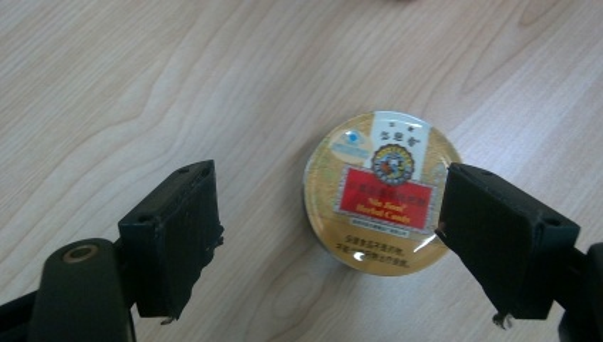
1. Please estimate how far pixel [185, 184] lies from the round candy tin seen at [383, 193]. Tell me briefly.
The distance of pixel [185, 184] from the round candy tin seen at [383, 193] is about 82 mm.
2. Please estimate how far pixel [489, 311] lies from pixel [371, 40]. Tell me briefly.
The distance of pixel [489, 311] from pixel [371, 40] is about 146 mm.
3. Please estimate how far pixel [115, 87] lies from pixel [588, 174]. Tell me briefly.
The distance of pixel [115, 87] from pixel [588, 174] is about 245 mm.
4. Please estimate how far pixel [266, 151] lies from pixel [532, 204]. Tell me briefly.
The distance of pixel [266, 151] from pixel [532, 204] is about 113 mm.
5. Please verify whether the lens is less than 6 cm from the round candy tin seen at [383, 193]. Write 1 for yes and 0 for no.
0
